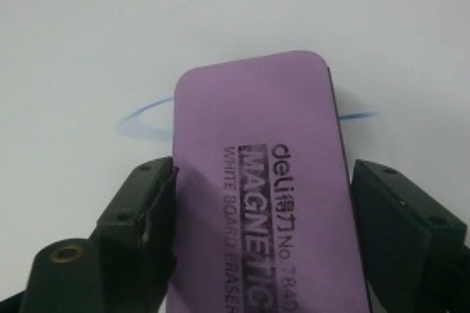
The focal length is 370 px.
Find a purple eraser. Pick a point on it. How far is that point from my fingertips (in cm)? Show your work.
Where the fingertips would meet: pixel (255, 190), depth ≈ 11.2 cm
Purple eraser: pixel (269, 310), depth ≈ 7.8 cm
Ahead = object depth - fingertip depth = 7.8 - 11.2 = -3.4 cm
Right of the fingertips ≈ 0.0 cm
Down from the fingertips ≈ 2.4 cm
Total distance = √(ahead² + right² + down²) = √((-3.4)² + 0.0² + 2.4²) = 4.2 cm
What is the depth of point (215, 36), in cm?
16.7
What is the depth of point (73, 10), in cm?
19.7
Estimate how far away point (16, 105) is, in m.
0.178
